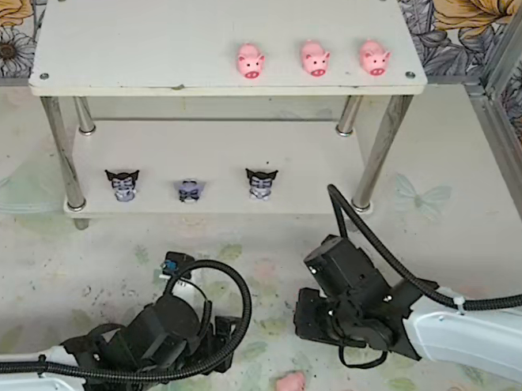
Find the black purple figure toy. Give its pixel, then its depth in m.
(260, 183), 0.942 m
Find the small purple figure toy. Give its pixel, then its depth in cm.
(188, 192), 94.0 cm
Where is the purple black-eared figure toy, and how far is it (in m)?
(124, 189), 0.942 m
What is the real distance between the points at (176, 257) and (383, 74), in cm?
34.7
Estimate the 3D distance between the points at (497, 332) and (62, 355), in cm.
41.4
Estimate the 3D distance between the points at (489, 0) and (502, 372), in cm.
79.9
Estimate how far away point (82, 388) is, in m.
0.591
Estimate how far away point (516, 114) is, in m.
1.218
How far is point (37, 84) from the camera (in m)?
0.745
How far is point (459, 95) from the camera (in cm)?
124.0
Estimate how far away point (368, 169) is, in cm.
93.1
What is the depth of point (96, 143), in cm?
112.4
